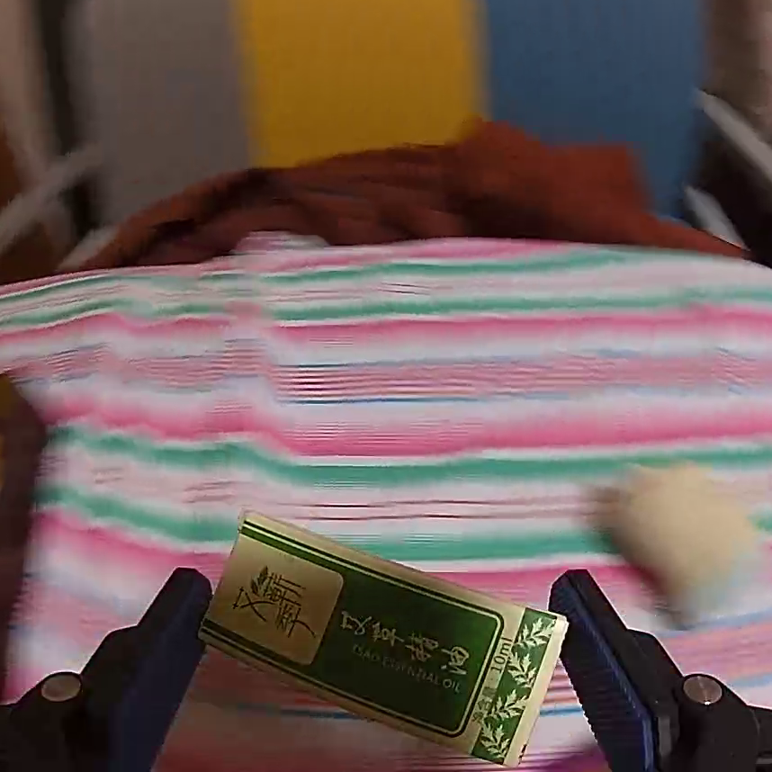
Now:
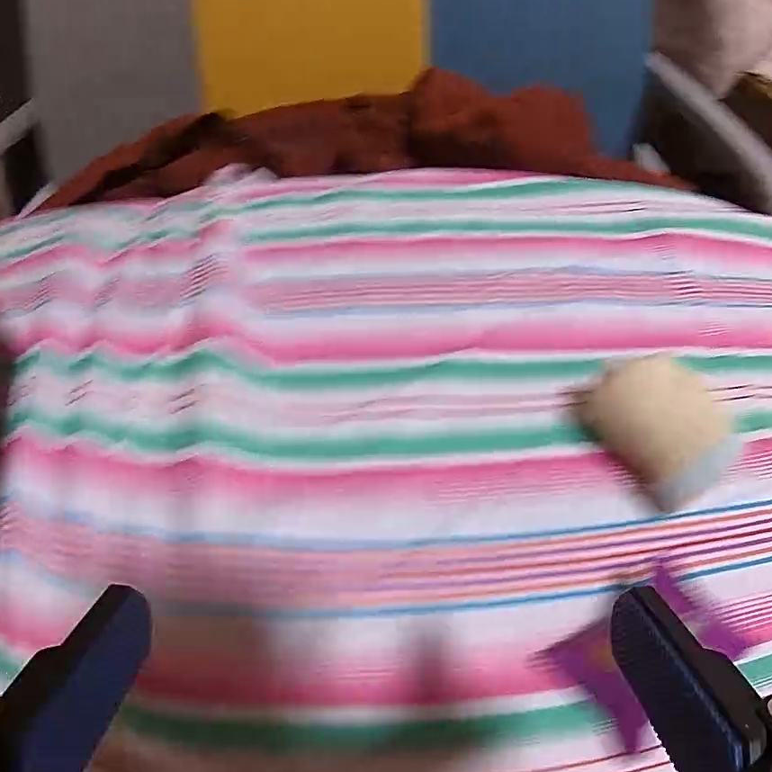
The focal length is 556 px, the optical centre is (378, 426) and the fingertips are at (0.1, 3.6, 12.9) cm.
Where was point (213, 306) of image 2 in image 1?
[244, 389]
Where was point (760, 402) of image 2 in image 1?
out of view
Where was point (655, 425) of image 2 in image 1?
[681, 532]
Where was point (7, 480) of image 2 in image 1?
[41, 556]
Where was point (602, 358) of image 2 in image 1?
[633, 456]
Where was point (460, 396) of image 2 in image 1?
[484, 496]
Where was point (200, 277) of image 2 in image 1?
[231, 357]
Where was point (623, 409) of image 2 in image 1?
[648, 515]
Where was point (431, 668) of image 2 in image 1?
out of view
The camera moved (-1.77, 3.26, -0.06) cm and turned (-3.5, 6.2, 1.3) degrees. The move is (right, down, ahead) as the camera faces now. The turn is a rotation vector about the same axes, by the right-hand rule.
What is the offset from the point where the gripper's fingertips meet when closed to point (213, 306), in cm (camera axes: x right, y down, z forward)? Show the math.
Same point in image 1: (244, 389)
Lens distortion: too large to triangulate
Estimated depth ~ 30.4 cm
Right of the camera ~ -9.5 cm
Down from the camera ~ -6.9 cm
Offset = (right, down, depth) - fingertips = (-9.5, -6.9, 30.4) - (0.1, 3.6, 12.9) = (-9.6, -10.5, 17.5) cm
Would closing now pinch that exact spot? no
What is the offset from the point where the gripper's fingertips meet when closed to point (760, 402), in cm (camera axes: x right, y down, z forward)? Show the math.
Same point in image 1: out of view, so can't triangulate
Estimated depth ~ 27.0 cm
Right of the camera ~ 22.5 cm
Down from the camera ~ -1.4 cm
Offset = (right, down, depth) - fingertips = (22.5, -1.4, 27.0) - (0.1, 3.6, 12.9) = (22.4, -5.0, 14.1) cm
Would closing now pinch that exact spot? no
